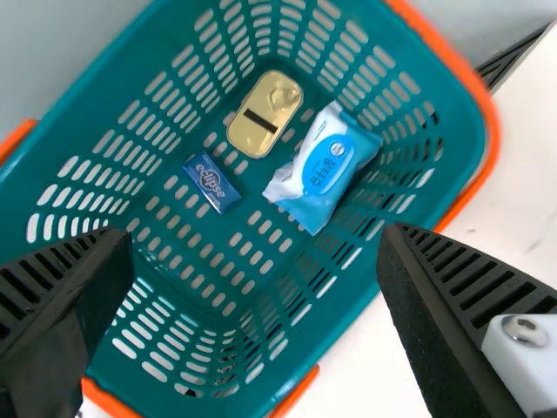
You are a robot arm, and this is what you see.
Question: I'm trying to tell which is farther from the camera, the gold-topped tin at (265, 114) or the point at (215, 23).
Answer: gold-topped tin at (265, 114)

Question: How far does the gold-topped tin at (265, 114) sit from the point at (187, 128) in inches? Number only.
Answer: 3.7

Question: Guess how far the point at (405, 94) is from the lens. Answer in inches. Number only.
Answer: 13.0

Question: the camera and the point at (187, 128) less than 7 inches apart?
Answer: No

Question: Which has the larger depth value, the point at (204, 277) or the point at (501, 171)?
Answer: point at (204, 277)

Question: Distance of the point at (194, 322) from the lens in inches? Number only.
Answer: 16.3

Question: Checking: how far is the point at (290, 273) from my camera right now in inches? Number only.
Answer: 15.8

